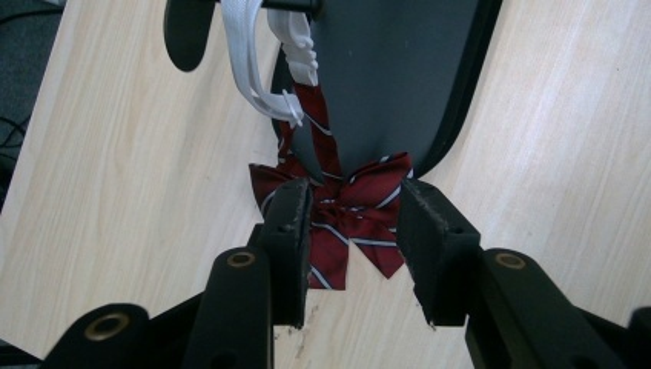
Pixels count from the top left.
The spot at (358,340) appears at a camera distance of 29 cm.
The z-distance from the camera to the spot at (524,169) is 27 cm.
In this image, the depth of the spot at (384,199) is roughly 24 cm.
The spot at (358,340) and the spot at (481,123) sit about 21 cm from each other.
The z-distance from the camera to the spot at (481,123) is 27 cm.
